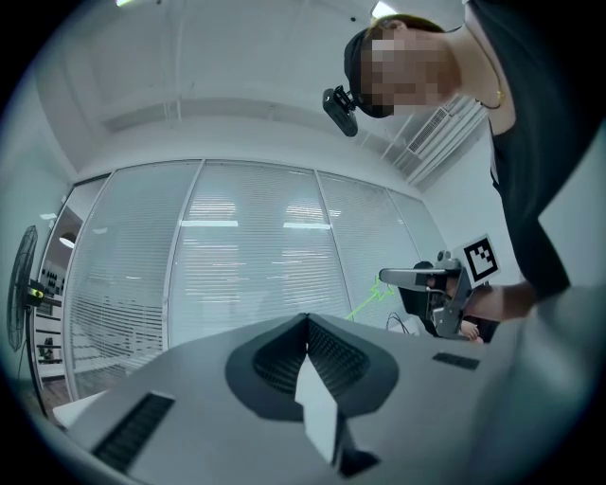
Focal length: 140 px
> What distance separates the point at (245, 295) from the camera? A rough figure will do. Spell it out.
Seventy-three centimetres
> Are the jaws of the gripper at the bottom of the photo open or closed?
Closed, around something pale
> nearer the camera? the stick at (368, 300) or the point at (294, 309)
The point at (294, 309)
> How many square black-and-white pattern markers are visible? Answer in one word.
One
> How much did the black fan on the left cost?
Can't tell from the photo
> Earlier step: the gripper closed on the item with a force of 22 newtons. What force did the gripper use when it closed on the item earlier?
The gripper closed with a force of 22 newtons.
